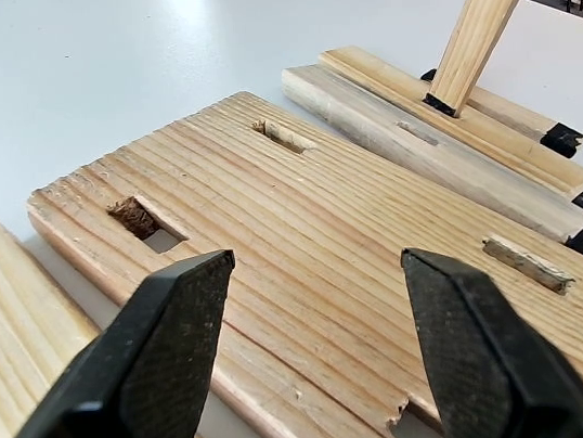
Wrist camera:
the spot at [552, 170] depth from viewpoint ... 21.6 centimetres.
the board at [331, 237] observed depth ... 14.9 centimetres.
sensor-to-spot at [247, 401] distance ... 10.3 centimetres.
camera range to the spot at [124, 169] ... 17.1 centimetres.
